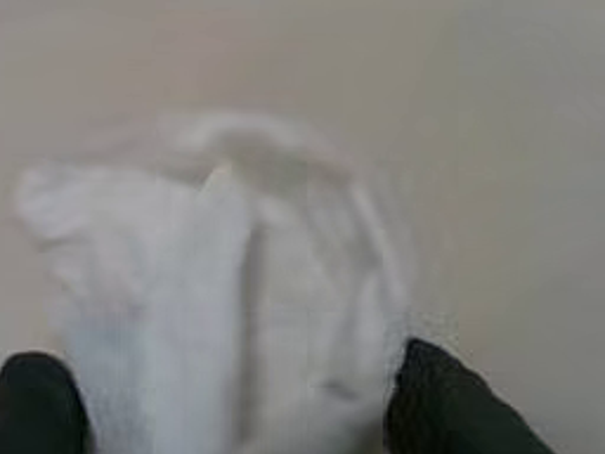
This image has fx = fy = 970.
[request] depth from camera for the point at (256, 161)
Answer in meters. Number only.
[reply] 0.098
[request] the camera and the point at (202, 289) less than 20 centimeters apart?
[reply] Yes.
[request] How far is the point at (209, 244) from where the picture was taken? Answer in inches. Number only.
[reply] 3.3
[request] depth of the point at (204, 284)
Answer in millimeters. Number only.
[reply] 84
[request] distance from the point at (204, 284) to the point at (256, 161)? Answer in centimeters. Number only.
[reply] 1.8
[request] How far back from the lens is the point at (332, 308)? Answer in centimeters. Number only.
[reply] 8.8
